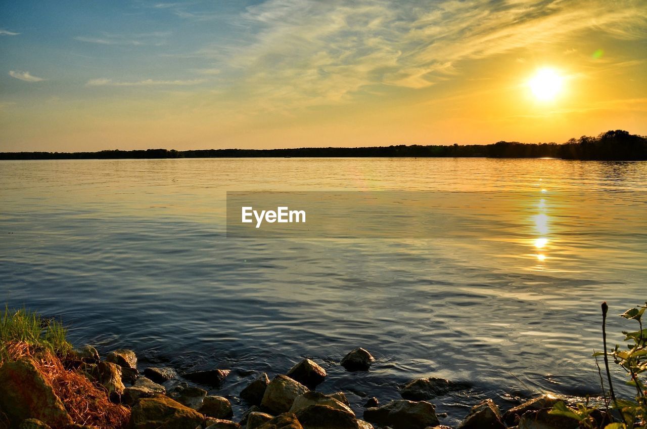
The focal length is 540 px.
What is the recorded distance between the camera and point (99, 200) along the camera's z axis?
47375mm

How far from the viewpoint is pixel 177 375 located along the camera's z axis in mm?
10086

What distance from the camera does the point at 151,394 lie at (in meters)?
8.63

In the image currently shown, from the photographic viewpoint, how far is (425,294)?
15453mm

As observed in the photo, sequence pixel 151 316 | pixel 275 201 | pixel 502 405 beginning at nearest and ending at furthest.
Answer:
pixel 502 405 < pixel 151 316 < pixel 275 201

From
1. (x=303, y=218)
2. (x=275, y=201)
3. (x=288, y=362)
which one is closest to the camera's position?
(x=288, y=362)

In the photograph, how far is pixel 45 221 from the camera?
33156 millimetres

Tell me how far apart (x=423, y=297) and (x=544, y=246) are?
1145 centimetres

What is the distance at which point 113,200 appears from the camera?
4741 cm

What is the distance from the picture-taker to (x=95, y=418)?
25.0 ft

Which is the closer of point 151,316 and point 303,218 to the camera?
point 151,316

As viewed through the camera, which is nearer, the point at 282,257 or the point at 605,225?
the point at 282,257

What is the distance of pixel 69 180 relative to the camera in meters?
78.7

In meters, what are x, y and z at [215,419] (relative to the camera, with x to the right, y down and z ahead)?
(-1.53, 2.90, 7.65)

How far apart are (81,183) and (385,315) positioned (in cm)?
6704

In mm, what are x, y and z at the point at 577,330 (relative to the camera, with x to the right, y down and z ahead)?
(5663, 2587, 12039)

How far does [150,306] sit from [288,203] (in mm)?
29831

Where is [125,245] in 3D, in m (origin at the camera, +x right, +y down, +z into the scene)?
(-9.11, 1.41, 24.84)

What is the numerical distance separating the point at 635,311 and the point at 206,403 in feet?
20.3

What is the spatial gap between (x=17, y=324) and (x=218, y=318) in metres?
5.07

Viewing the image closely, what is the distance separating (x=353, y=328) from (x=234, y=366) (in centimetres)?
316

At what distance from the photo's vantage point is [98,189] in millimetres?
60938

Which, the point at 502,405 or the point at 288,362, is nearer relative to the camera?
the point at 502,405
